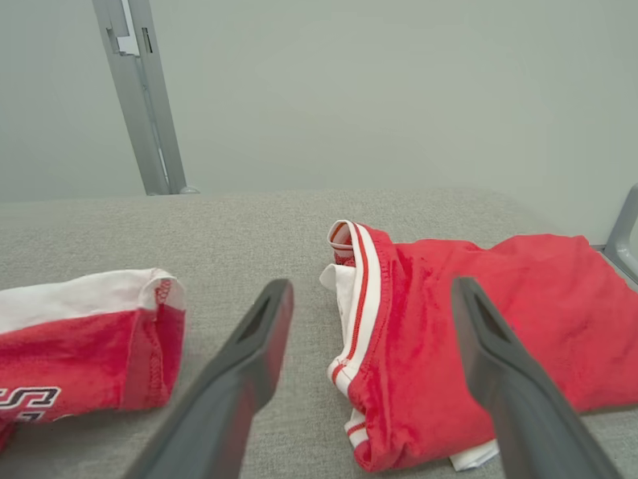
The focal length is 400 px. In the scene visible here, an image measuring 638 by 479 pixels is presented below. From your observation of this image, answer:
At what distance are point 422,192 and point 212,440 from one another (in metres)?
0.43

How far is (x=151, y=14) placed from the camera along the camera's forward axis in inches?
24.64

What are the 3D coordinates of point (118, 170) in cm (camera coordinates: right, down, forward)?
(-35.1, -12.1, 73.5)

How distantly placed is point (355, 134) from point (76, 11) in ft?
1.50

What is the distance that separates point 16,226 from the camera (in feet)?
1.24

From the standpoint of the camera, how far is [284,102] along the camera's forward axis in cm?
69.7

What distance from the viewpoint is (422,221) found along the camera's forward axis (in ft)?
1.26

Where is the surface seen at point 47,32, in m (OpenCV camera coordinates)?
(-0.400, -0.305, 0.620)

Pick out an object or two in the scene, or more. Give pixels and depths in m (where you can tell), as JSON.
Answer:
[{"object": "folded red garment", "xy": [527, 331]}, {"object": "red shorts", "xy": [4, 372], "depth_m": 0.177}, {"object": "metal post", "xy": [137, 82], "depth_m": 0.666}]

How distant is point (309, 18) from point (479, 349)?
26.18 inches

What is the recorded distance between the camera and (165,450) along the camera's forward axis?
2.40 inches

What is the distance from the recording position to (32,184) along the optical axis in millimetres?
740

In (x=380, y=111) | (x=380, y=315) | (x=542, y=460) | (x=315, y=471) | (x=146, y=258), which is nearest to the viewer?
(x=542, y=460)

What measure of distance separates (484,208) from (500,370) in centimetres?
38.9

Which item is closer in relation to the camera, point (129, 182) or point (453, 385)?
point (453, 385)

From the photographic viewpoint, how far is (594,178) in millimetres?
790

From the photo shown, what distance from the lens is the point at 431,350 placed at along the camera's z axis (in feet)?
0.67

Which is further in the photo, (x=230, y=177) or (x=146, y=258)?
(x=230, y=177)
